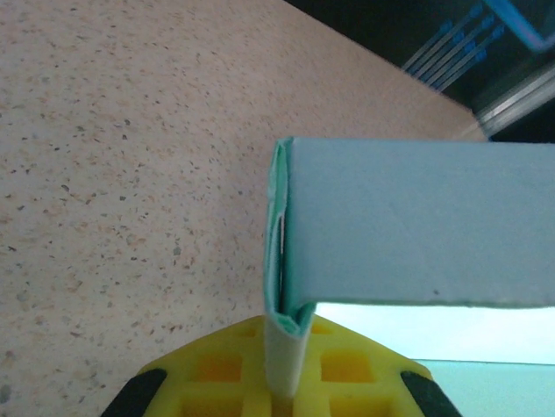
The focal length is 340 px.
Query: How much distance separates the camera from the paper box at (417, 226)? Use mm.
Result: 54 mm
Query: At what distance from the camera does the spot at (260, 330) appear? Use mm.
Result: 79 mm
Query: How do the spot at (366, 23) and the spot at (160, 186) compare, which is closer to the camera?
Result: the spot at (160, 186)
